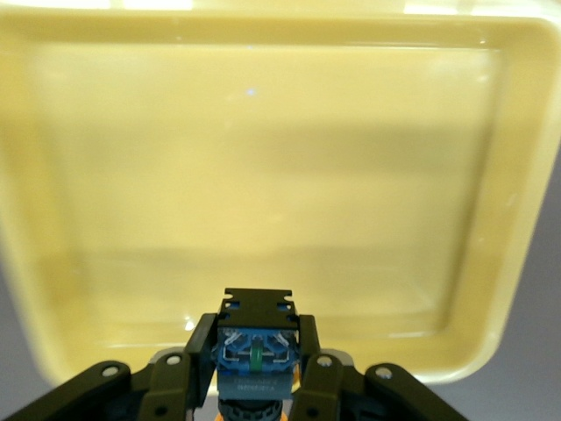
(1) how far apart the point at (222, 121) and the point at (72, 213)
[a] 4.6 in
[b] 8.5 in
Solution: [a] 4.6 in
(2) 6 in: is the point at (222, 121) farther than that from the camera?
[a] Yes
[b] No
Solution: [a] Yes
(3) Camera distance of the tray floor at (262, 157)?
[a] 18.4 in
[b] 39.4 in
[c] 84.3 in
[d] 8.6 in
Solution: [d] 8.6 in
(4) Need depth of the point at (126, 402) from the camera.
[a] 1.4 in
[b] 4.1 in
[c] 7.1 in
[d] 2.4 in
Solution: [b] 4.1 in
